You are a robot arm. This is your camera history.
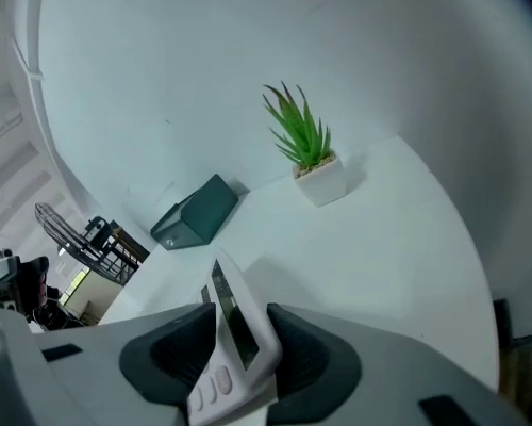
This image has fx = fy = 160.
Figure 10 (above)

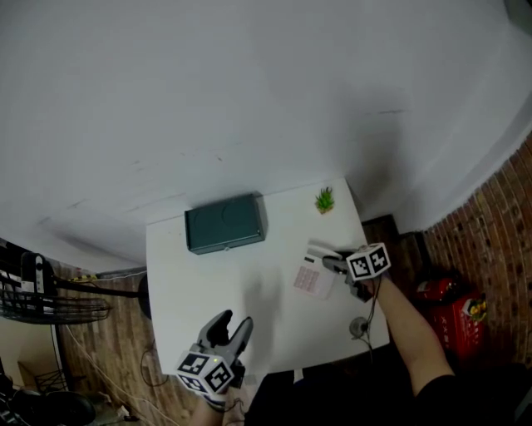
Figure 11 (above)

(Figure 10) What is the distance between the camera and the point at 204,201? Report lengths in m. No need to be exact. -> Approx. 0.31 metres.
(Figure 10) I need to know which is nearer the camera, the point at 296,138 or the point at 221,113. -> The point at 296,138.
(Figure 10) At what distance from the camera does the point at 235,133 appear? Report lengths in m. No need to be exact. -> Approx. 0.30 metres.
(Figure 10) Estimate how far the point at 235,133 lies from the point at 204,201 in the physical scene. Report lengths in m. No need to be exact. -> Approx. 0.15 metres.
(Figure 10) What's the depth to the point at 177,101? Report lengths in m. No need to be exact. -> Approx. 0.28 metres.
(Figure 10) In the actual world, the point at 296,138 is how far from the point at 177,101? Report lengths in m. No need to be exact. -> Approx. 0.30 metres.
